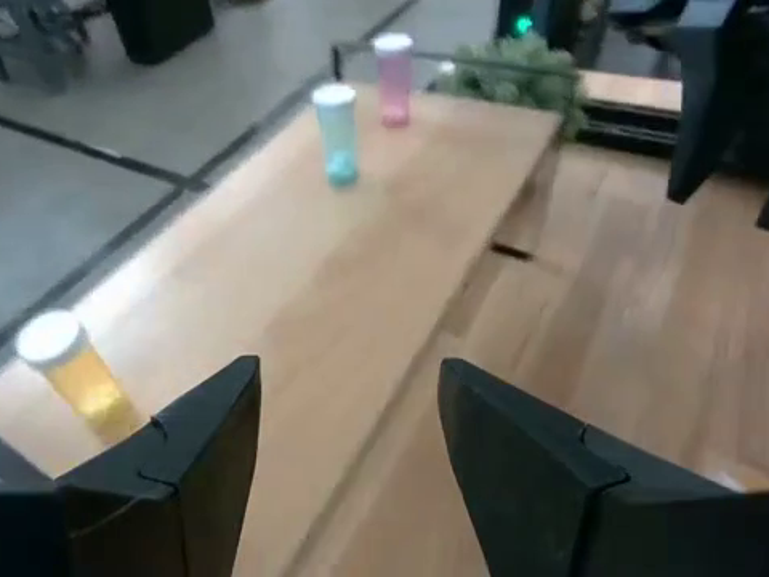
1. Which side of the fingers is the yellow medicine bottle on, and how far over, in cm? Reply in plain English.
Maybe 11.1cm left.
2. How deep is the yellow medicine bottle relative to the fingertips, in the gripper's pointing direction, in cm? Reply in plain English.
Estimated 10.1cm.
